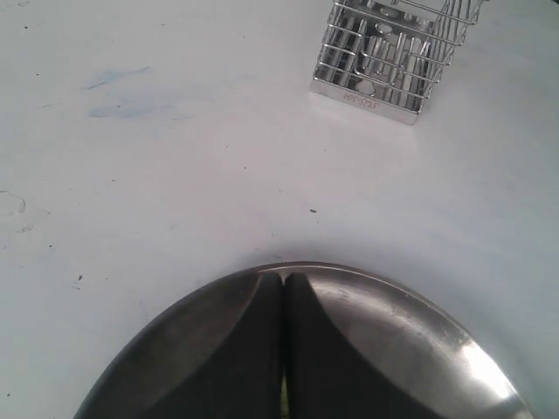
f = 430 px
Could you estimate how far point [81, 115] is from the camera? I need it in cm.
About 32.6cm.
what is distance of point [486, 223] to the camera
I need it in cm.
About 32.8cm.
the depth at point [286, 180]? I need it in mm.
About 322mm.
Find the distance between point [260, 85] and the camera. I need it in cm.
About 37.8cm.
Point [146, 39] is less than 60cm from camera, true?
Yes.
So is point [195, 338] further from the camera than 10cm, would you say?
Yes.
